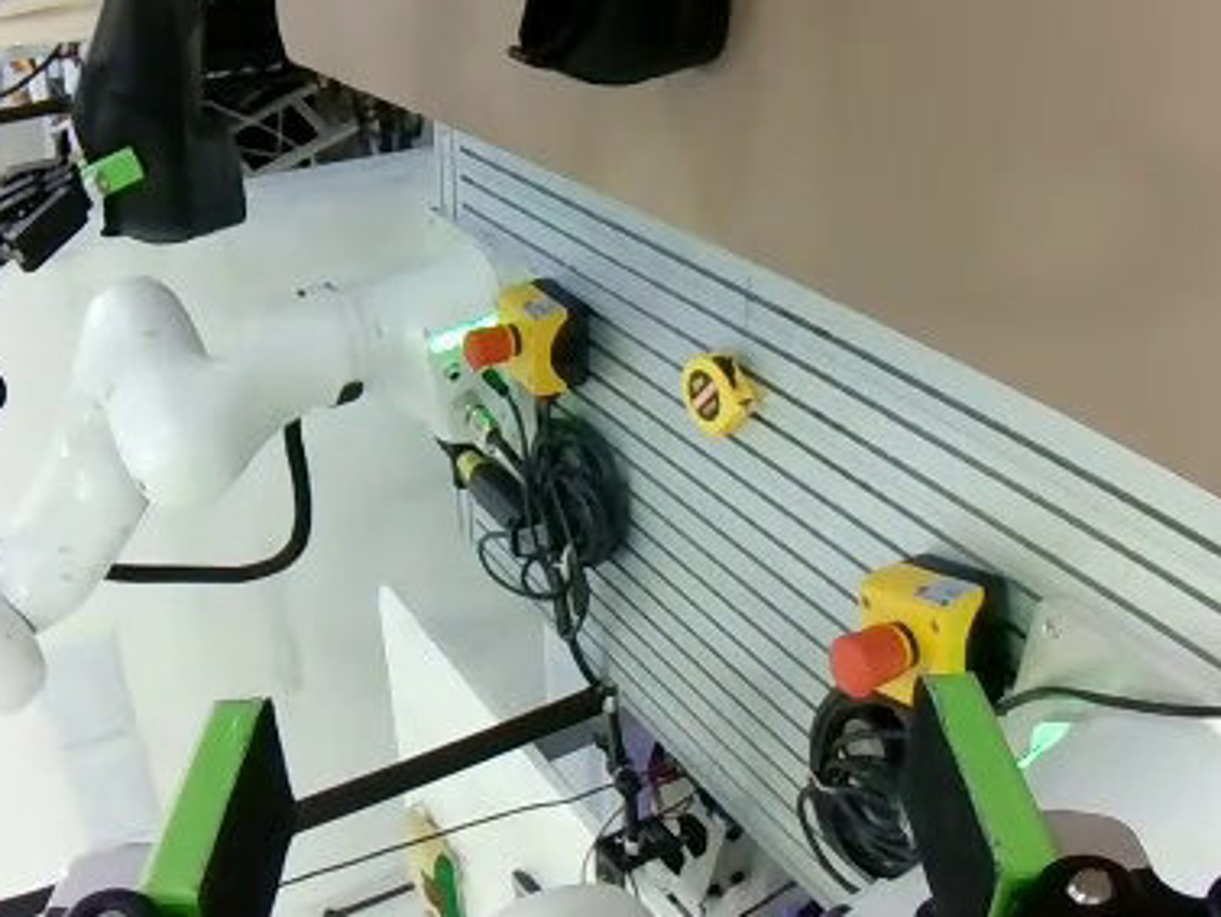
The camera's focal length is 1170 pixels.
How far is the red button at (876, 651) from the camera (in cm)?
68.2
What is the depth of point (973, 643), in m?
0.685
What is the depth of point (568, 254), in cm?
103.9
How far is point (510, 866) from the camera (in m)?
1.267
